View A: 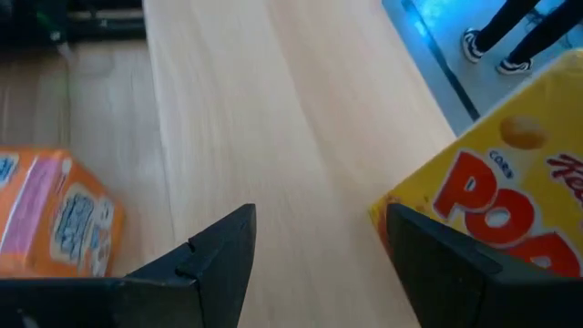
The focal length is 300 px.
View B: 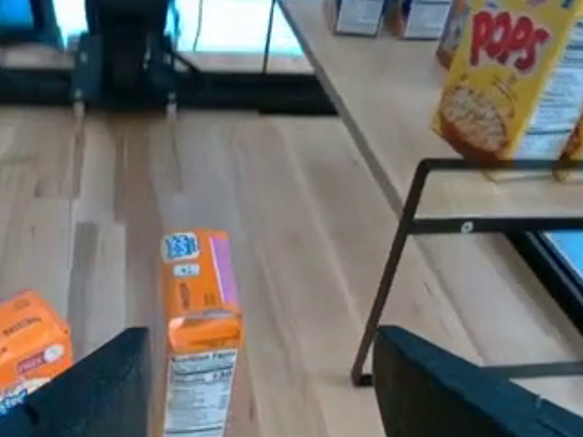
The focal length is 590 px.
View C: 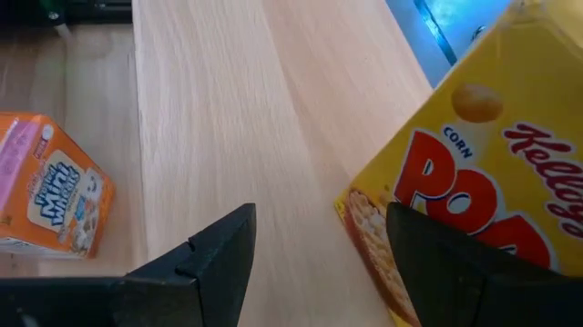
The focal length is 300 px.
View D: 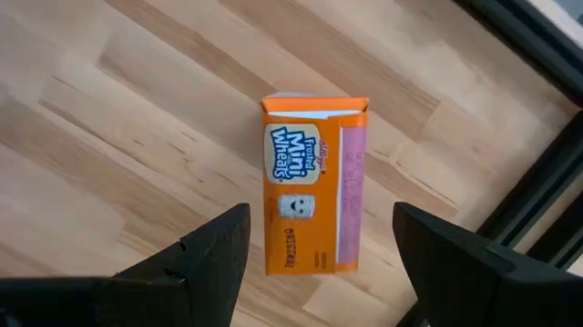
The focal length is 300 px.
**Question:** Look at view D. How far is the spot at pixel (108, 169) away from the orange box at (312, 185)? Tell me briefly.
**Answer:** 19.7 centimetres

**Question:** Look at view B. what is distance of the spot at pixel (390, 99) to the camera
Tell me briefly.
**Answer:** About 46.4 centimetres from the camera.

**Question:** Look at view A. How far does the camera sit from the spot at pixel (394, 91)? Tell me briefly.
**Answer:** Estimated at 22.0 centimetres.

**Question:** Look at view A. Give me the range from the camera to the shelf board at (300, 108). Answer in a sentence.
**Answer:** It's about 19.6 centimetres away.

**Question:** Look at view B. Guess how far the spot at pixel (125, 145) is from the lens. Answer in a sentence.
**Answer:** Its depth is about 63.6 centimetres.

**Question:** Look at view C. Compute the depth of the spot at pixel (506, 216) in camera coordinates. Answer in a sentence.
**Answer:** It's roughly 7.7 centimetres from the lens.

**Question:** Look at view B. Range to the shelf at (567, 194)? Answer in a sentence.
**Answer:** Its depth is about 38.4 centimetres.

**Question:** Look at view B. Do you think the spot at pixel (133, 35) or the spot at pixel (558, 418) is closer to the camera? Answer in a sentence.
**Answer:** It looks like the spot at pixel (558, 418) is nearer.

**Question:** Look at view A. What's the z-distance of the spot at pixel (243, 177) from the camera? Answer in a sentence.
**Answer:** The camera is 16.8 centimetres from the spot at pixel (243, 177).

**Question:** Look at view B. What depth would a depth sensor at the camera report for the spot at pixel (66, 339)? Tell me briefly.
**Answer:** 26.7 centimetres.

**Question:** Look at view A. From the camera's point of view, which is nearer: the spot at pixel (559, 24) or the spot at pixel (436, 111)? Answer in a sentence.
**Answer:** It looks like the spot at pixel (436, 111) is nearer.

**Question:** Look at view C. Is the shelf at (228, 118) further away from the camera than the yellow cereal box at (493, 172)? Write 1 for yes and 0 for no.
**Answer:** 1

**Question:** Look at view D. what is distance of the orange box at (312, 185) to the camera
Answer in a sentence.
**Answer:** The orange box at (312, 185) sits about 11.2 centimetres away.

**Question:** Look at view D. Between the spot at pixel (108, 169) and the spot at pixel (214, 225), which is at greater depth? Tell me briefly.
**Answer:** the spot at pixel (108, 169)

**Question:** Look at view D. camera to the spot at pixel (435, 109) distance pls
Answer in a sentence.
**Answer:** That's 23.7 centimetres.

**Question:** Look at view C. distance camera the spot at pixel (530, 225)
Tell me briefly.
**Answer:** About 7.2 centimetres from the camera.

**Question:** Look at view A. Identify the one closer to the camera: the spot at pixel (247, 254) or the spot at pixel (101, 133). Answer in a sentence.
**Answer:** It looks like the spot at pixel (247, 254) is nearer.

